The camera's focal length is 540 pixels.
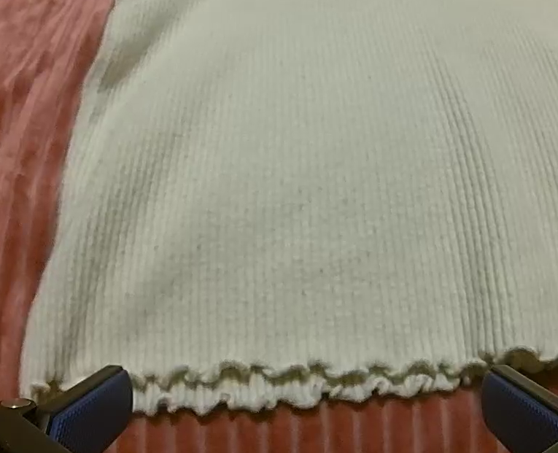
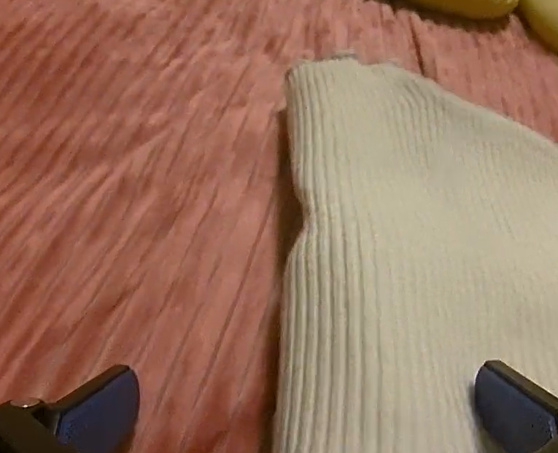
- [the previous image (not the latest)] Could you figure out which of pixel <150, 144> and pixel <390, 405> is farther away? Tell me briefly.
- Pixel <150, 144> is farther.
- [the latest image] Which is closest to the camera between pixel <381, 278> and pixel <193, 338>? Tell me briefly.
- Pixel <381, 278> is closer to the camera.
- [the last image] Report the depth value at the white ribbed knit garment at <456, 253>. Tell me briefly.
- 18.0cm, roughly.
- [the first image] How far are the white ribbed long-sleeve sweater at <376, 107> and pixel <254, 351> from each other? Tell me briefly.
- The distance is about 13.4cm.
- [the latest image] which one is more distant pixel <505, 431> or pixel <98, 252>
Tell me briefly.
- Pixel <98, 252> is farther.
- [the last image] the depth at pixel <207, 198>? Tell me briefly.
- Looks like 23.8cm.
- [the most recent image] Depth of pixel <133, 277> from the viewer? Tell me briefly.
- Depth: 20.3cm.
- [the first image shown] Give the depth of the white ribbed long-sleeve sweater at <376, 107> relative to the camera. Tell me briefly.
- It's 26.5cm away.
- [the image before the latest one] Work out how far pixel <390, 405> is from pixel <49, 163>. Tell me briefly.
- Looks like 19.3cm.
